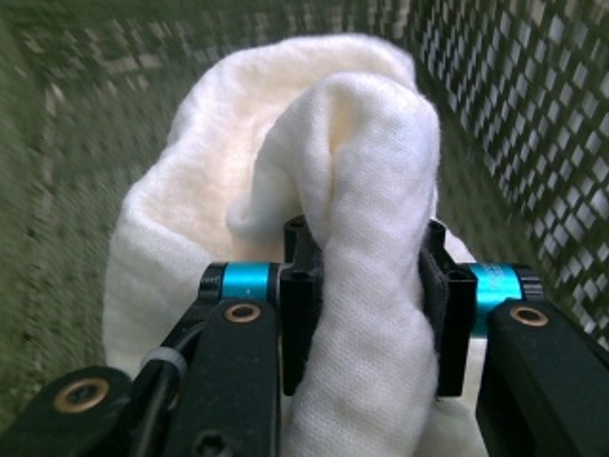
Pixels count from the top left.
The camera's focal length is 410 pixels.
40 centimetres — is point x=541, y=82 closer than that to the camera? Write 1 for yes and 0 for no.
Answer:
1
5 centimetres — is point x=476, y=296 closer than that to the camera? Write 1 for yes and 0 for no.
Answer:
0
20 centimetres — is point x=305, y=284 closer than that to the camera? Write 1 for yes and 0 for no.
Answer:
1
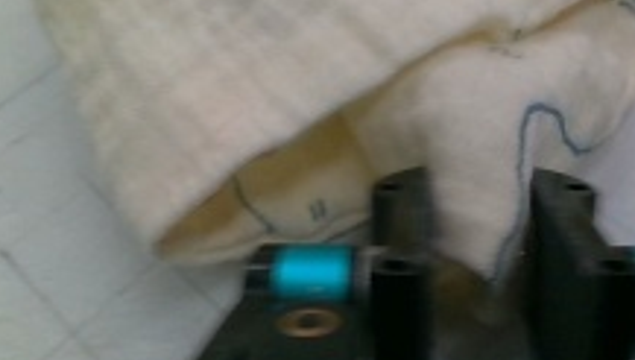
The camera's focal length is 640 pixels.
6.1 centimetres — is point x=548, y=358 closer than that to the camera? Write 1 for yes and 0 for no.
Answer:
0
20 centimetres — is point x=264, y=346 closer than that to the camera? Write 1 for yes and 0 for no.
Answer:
1
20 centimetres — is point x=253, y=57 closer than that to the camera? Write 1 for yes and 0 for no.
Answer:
1
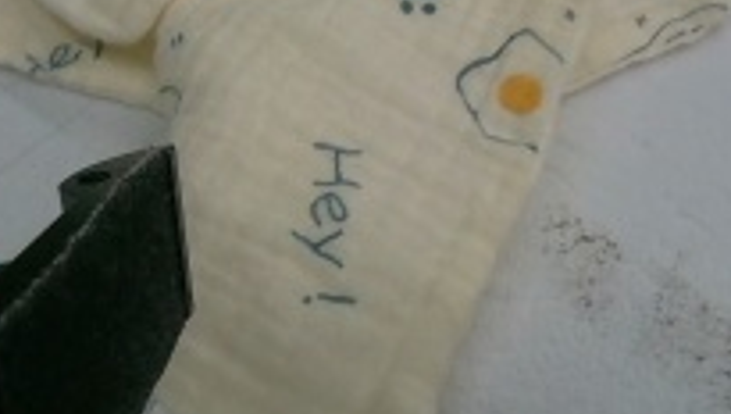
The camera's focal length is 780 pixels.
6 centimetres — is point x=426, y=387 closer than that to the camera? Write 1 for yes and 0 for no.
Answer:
0
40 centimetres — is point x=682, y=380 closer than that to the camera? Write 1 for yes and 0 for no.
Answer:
1
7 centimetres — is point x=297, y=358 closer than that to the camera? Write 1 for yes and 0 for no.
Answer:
0
